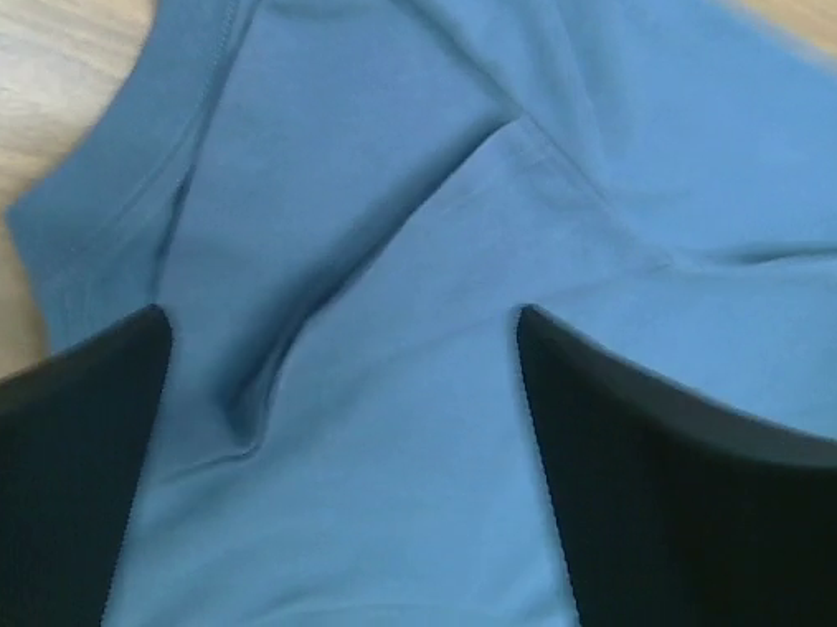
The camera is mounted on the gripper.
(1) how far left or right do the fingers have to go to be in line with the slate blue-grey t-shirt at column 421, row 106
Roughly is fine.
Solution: right: 0.03 metres
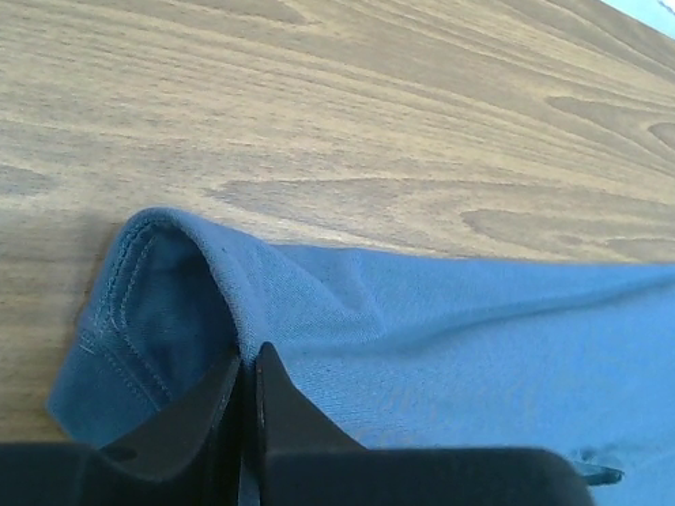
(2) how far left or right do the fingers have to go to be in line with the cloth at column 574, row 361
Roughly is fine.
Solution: right: 0.16 metres
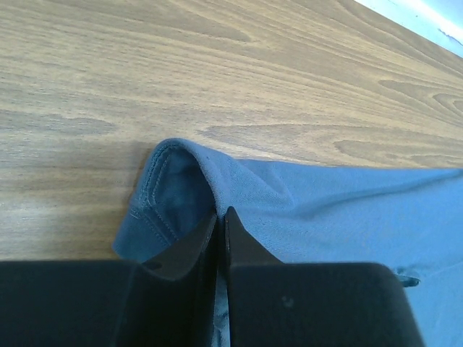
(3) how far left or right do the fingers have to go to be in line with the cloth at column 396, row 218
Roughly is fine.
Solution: right: 0.16 metres
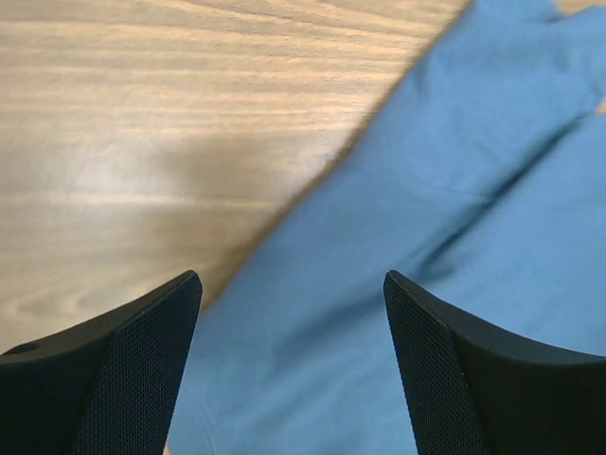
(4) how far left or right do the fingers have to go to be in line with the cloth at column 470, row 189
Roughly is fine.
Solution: right: 0.12 metres
